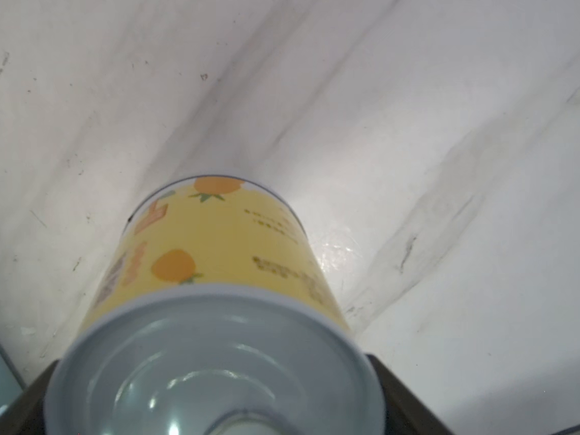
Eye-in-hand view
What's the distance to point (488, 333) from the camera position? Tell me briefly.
Somewhere near 23.3 cm.
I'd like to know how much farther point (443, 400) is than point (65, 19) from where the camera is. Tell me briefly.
Just about 9.1 cm.
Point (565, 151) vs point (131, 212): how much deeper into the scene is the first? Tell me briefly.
Around 3.2 cm deeper.
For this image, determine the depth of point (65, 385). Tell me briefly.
It's 6.2 cm away.
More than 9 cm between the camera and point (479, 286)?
yes
